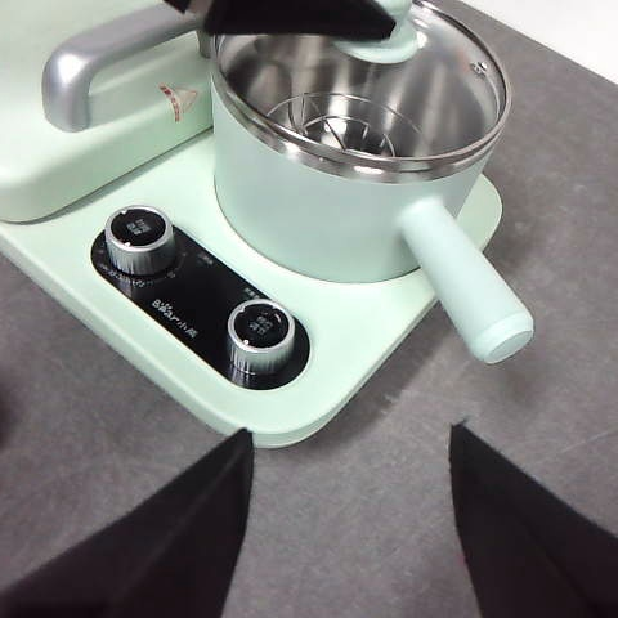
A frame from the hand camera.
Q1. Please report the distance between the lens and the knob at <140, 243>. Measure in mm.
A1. 297 mm.

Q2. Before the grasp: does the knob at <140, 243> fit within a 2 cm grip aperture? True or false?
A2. False.

